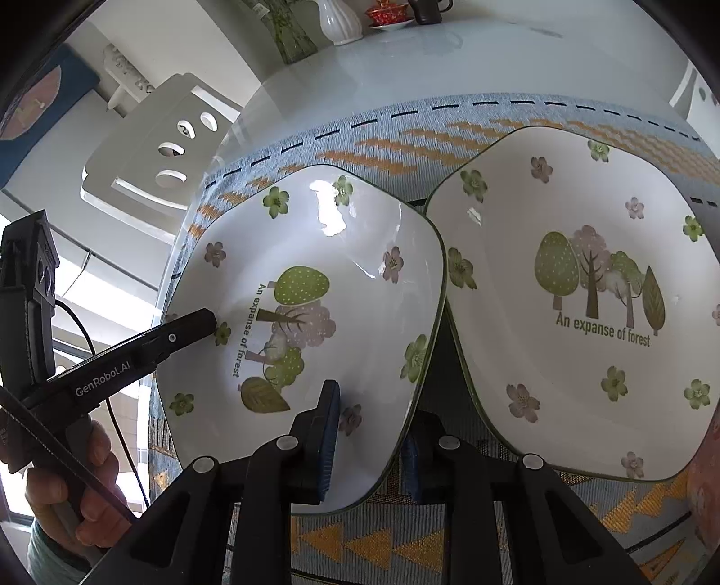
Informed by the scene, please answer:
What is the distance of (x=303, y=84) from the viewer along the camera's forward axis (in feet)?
1.090

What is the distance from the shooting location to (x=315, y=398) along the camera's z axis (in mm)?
133

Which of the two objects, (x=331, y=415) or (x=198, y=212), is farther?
(x=198, y=212)

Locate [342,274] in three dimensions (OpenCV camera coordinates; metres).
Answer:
(-0.011, -0.025, 0.149)

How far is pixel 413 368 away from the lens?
0.094 meters

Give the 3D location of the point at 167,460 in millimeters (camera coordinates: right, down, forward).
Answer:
(-164, 117, 166)

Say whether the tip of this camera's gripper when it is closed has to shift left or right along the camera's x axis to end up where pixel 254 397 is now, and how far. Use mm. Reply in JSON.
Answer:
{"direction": "left", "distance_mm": 65}

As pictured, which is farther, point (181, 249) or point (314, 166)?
point (181, 249)

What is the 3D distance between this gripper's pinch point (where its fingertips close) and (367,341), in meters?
0.026

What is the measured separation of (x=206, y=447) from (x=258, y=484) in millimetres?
104

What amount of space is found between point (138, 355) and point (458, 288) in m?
0.161

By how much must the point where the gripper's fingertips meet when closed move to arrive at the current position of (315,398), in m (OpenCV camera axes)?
(-0.025, 0.003, 0.004)

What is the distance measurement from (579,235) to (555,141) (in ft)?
0.202

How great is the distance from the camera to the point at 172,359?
0.527 ft

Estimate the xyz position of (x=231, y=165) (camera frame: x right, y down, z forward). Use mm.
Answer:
(-164, -193, 279)

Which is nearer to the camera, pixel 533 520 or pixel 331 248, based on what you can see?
pixel 533 520

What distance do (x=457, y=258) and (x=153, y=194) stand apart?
16.76 inches

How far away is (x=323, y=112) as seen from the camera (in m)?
0.256

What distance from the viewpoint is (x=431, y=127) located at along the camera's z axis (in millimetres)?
189

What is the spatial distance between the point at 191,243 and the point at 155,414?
174 mm

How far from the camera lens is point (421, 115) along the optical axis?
20.1cm

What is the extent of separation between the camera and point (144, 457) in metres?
0.177

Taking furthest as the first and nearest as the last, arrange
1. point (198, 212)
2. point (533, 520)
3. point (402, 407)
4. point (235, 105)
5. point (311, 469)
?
point (235, 105)
point (198, 212)
point (402, 407)
point (311, 469)
point (533, 520)

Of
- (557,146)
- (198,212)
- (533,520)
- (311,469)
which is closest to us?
(533,520)

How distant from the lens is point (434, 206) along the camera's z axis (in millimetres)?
116

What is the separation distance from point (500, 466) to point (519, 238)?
11.1 cm

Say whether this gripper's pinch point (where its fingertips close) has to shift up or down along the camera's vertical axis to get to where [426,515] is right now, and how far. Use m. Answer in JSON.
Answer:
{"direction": "down", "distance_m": 0.056}
